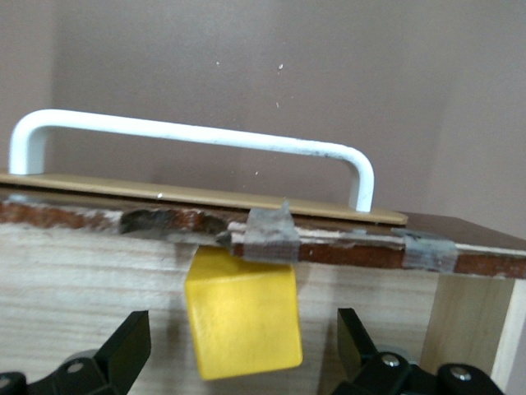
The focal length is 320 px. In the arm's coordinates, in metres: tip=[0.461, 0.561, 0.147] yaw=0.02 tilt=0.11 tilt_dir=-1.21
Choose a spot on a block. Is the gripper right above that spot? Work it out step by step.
Block: at (242, 311)
Where the gripper would land: (244, 314)
Offset right in the picture ≈ 0.000 m
Offset up in the picture ≈ 0.016 m
Picture right, in the arm's axes = (cos(yaw), sin(yaw)) = (cos(0.02), sin(0.02)) = (1.000, 0.020)
Picture up, in the arm's axes = (-sin(yaw), cos(yaw)) = (-0.020, 1.000)
Move = offset right × picture right + offset up × picture up = 0.000 × (1.000, 0.020) + 0.016 × (-0.020, 1.000) = (0.000, 0.016) m
Target = tip + move = (0.461, 0.561) + (0.000, 0.016) = (0.461, 0.577) m
Length of the move = √(0.000² + 0.016²) = 0.016 m
Lined up (within 0.02 m)? 0.016 < 0.02, so yes
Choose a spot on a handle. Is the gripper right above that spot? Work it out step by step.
Handle: at (193, 134)
Where the gripper would land: (244, 314)
Offset right in the picture ≈ -0.020 m
Offset up in the picture ≈ 0.091 m
Picture right, in the arm's axes = (cos(yaw), sin(yaw)) = (cos(0.02), sin(0.02)) = (1.000, 0.020)
Picture up, in the arm's axes = (-sin(yaw), cos(yaw)) = (-0.020, 1.000)
Move = offset right × picture right + offset up × picture up = -0.020 × (1.000, 0.020) + 0.091 × (-0.020, 1.000) = (-0.022, 0.091) m
Target = tip + move = (0.461, 0.561) + (-0.022, 0.091) = (0.439, 0.652) m
Length of the move = √((-0.022)² + 0.091²) = 0.094 m
Lined up (within 0.02 m)? 0.094 ≥ 0.02, so no
